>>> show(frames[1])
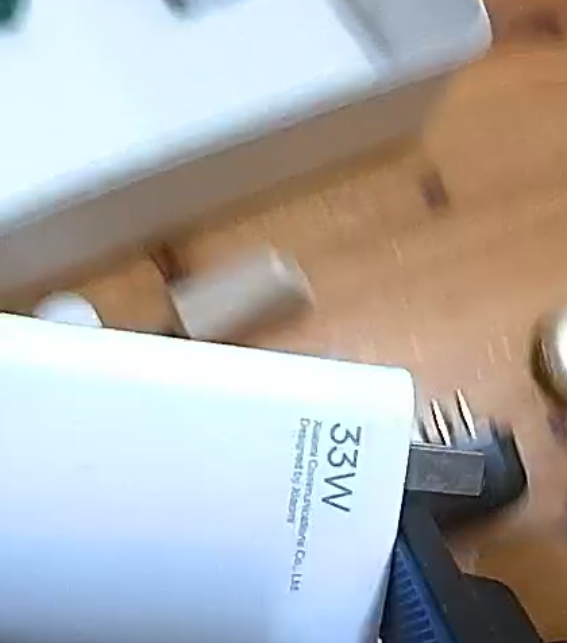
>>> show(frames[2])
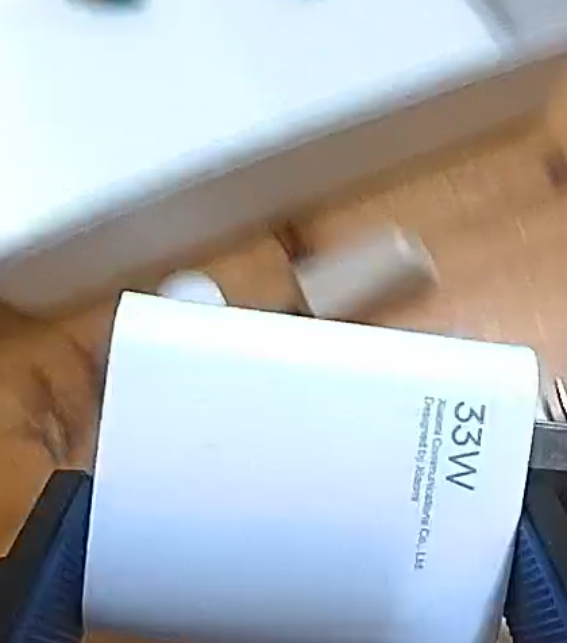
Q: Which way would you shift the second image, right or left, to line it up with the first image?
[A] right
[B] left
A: [B] left
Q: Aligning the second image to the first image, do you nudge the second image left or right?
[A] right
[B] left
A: [B] left
